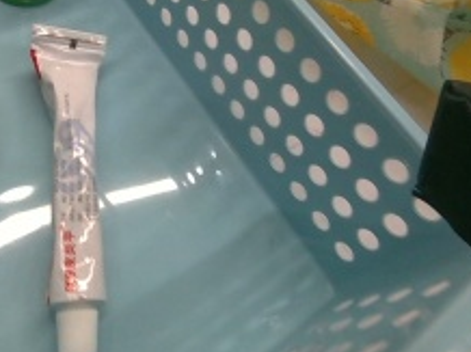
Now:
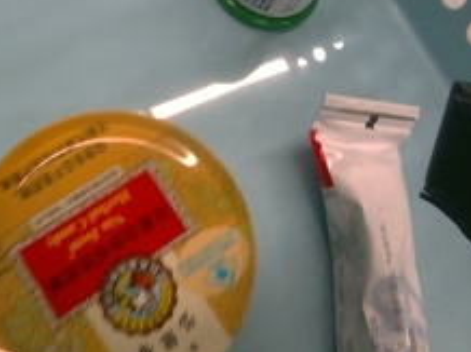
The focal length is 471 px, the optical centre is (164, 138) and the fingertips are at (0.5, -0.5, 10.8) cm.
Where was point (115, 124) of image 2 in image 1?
out of view
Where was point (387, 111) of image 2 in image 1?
[83, 37]
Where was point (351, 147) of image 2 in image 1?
[58, 59]
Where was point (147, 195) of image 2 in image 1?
out of view
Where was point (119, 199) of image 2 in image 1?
out of view
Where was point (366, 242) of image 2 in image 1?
[55, 104]
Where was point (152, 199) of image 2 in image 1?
out of view
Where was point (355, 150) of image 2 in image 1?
[61, 60]
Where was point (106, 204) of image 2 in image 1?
out of view
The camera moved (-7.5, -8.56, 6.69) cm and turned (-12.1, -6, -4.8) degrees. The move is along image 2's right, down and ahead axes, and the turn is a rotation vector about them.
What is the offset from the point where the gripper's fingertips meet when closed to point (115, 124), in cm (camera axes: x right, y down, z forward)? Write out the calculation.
In image 1: out of view, so can't triangulate
Estimated depth ≈ 12.0 cm
Right of the camera = (x - centre x) × depth / focal length = (115 - 164) × 12.0 / 471 = -1.2 cm
Down from the camera = (y - centre y) × depth / focal length = (124 - 138) × 12.0 / 471 = -0.4 cm
Offset = (right, down, depth) - fingertips = (-1.2, -0.4, 12.0) - (0.5, -0.5, 10.8) = (-1.7, 0.1, 1.2) cm
Between the fingers? maybe
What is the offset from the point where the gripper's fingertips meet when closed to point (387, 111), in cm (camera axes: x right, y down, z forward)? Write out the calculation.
In image 1: (83, 37)
Lens distortion: small
Without the rotation = (83, 37) rotated by (12.1, 6, 4.8) degrees = (143, -77)
Parallax in x = 143 - 387 = -244 px
Pixels from centre = 143 - 164 = -21 px
Depth = (focal length × move right - pixels from centre × move ahead) / parallax = (471 × (-7.5) - (-21) × 6.69) / (-244) = (-3532.5 - (-140.49)) / (-244) = -3392.01 / (-244) = 13.9 cm
Right of the camera = (x - centre x) × depth / focal length = (387 - 164) × 13.9 / 471 = 6.6 cm
Down from the camera = (y - centre y) × depth / focal length = (111 - 138) × 13.9 / 471 = -0.8 cm
Offset = (right, down, depth) - fingertips = (6.6, -0.8, 13.9) - (0.5, -0.5, 10.8) = (6.1, -0.3, 3.1) cm
Between the fingers? no
